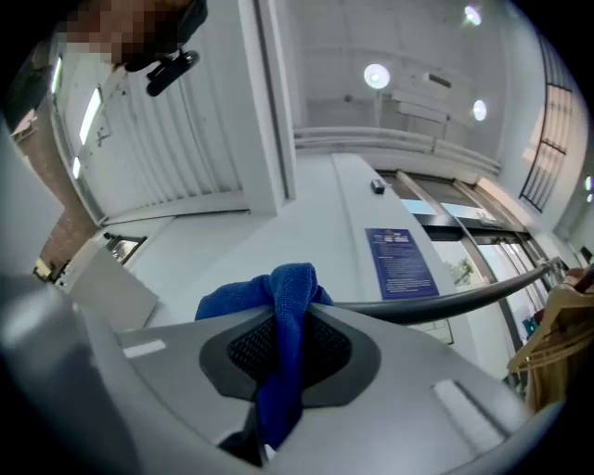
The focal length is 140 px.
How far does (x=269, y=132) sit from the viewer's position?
82.3cm

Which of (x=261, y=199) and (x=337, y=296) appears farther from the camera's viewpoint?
(x=261, y=199)

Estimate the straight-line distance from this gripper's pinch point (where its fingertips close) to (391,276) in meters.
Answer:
0.64

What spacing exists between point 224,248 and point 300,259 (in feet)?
1.68

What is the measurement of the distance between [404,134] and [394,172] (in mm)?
869

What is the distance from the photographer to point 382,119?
241.4 centimetres

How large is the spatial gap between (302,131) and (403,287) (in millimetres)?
3164

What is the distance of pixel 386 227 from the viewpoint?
80.0 centimetres

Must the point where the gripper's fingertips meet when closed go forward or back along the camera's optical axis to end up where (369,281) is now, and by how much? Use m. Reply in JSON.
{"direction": "forward", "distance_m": 0.459}

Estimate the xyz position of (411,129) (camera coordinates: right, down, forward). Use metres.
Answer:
(2.823, -2.624, 2.379)

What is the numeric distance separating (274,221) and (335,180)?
901 mm

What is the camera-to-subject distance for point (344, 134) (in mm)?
2440

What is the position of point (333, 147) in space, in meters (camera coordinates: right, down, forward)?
(0.760, -1.851, 2.602)

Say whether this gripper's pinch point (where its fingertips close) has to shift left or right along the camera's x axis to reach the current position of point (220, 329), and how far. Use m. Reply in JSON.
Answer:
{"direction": "left", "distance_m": 0.032}

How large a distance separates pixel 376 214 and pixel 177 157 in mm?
1892

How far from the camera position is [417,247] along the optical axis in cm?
65.1

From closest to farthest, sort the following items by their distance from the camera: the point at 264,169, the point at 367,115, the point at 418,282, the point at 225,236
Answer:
the point at 418,282 → the point at 264,169 → the point at 225,236 → the point at 367,115

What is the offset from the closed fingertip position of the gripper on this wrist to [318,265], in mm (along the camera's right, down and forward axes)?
(115, 99, 583)

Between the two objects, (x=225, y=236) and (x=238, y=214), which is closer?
(x=225, y=236)

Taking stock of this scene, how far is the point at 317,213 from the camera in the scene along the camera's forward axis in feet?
3.33

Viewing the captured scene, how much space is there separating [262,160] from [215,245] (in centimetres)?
64.2

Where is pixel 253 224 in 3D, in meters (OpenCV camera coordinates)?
(-0.320, -0.078, 1.008)

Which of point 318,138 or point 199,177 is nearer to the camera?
point 199,177

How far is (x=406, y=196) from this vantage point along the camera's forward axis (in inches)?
72.84

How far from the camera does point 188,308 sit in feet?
1.81

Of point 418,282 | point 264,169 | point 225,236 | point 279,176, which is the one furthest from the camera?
point 279,176

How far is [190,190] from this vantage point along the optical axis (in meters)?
1.32
